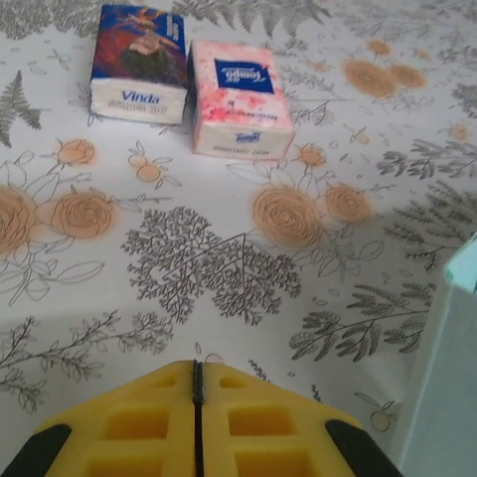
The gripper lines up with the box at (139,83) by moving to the left.
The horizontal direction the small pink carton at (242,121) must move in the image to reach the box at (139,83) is left.
